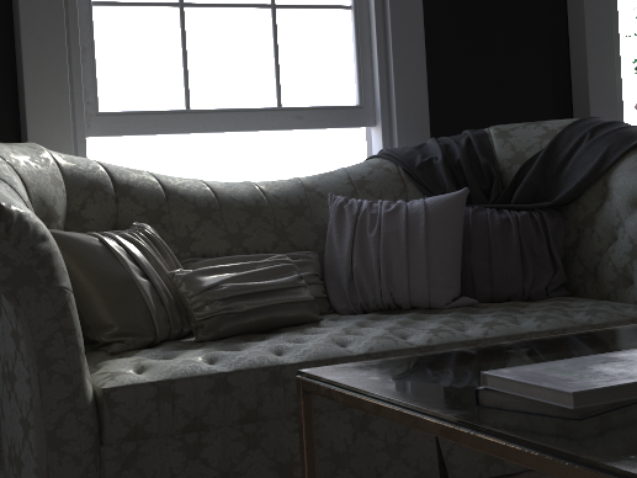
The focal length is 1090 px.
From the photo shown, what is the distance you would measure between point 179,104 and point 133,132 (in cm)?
25

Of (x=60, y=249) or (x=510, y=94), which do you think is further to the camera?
(x=510, y=94)

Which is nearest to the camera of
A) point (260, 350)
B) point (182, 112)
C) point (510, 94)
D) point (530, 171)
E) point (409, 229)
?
point (260, 350)

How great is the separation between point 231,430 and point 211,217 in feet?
3.79

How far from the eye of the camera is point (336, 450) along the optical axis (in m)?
3.15

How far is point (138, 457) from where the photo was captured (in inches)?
116

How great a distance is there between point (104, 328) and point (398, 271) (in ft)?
3.64

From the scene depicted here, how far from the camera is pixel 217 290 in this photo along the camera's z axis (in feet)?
11.4

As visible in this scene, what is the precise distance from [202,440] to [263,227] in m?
1.25

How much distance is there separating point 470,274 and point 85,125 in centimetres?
168

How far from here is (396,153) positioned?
450 cm

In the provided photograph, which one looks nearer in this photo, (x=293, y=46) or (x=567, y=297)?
(x=567, y=297)

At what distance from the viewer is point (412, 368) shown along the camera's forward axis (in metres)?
2.05

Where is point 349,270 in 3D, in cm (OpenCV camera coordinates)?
(11, 11, 398)

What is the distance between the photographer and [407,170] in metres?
4.40

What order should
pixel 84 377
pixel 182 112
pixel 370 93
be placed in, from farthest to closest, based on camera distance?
pixel 370 93 > pixel 182 112 > pixel 84 377

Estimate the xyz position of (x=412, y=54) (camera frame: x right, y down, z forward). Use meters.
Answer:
(0.43, -0.85, 5.01)

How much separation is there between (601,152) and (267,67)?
153 cm

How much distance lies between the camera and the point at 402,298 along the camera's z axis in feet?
12.9

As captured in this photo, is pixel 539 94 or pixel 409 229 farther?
pixel 539 94

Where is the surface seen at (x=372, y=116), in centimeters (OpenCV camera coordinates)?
(25, -57, 502)

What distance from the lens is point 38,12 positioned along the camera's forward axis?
4286 mm

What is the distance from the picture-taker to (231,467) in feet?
10.0
